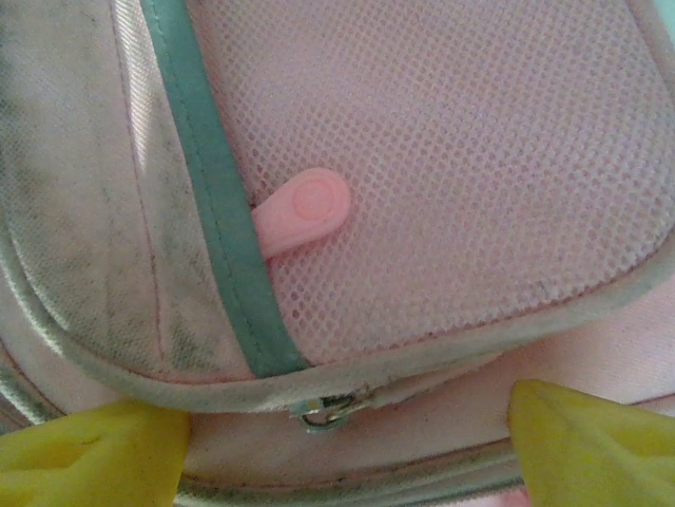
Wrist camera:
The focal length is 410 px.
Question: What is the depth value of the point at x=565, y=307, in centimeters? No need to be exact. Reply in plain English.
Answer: From where the picture was taken, the point at x=565, y=307 is about 7 centimetres away.

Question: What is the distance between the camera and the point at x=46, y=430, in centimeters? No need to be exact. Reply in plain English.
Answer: The point at x=46, y=430 lies at roughly 7 centimetres from the camera.

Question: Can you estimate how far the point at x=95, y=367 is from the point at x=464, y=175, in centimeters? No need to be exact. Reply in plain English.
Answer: The 3D distance between the point at x=464, y=175 and the point at x=95, y=367 comes to 8 centimetres.

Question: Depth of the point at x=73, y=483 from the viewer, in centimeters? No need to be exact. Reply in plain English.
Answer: The point at x=73, y=483 sits 6 centimetres from the camera.

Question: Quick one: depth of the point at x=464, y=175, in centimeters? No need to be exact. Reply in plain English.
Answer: The camera is separated from the point at x=464, y=175 by 8 centimetres.

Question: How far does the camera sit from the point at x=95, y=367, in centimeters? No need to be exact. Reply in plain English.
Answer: The camera is separated from the point at x=95, y=367 by 8 centimetres.

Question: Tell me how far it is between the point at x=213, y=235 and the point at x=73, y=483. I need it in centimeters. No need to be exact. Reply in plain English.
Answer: The point at x=213, y=235 and the point at x=73, y=483 are 5 centimetres apart.

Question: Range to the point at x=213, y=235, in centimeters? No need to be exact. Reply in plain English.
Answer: From the viewpoint of this photo, the point at x=213, y=235 is 8 centimetres away.

